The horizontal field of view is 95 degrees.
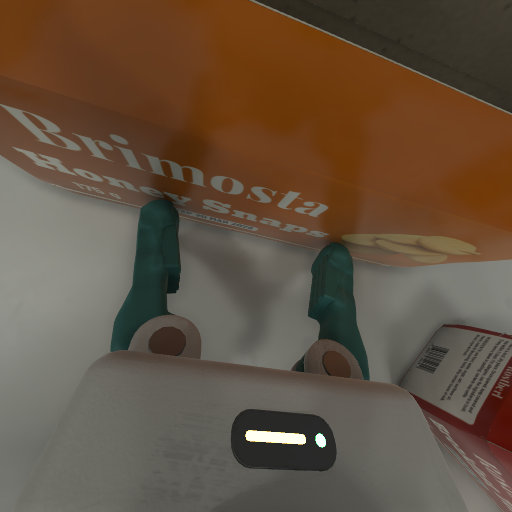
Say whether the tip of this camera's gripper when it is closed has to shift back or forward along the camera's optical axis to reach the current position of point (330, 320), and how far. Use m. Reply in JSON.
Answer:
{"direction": "back", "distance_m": 0.033}

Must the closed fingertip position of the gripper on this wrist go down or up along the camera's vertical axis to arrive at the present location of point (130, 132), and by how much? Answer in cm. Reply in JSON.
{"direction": "up", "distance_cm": 2.2}

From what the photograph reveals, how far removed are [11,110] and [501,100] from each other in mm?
158

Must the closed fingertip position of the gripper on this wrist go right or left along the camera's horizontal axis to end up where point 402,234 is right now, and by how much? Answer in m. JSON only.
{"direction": "right", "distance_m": 0.061}

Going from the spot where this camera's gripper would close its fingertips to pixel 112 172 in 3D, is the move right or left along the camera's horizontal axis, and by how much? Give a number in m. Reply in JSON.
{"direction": "left", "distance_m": 0.051}

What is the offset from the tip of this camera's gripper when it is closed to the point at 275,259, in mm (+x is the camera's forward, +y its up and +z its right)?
(24, -11, 15)

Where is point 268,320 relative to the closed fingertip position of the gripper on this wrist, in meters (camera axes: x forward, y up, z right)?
(0.018, -0.048, 0.010)

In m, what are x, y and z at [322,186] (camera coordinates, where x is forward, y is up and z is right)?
(0.068, 0.020, 0.019)

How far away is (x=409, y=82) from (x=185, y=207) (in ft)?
0.305

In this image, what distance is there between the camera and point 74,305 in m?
0.120

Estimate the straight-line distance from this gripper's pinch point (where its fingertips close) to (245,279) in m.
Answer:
0.030

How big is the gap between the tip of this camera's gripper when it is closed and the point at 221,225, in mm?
21

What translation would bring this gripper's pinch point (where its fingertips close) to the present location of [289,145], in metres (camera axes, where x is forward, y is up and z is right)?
(-0.068, 0.017, 0.010)

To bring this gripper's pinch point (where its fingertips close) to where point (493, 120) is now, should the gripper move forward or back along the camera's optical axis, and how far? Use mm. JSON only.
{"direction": "back", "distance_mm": 80}

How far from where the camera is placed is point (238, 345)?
0.445 feet

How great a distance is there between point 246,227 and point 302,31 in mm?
94

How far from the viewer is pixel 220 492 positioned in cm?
3.3

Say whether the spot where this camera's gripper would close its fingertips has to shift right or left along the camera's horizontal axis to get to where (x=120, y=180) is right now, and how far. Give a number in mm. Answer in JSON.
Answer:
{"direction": "left", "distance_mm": 51}

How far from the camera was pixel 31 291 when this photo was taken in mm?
117

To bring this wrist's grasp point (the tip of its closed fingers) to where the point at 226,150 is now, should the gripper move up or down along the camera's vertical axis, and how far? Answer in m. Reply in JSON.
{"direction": "up", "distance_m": 0.018}
